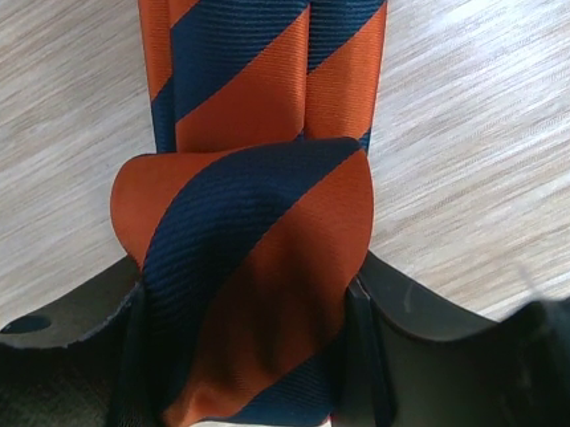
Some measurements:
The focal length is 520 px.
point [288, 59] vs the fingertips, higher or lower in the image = higher
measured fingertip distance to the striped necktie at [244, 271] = 5 cm
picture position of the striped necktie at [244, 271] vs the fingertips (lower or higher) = lower
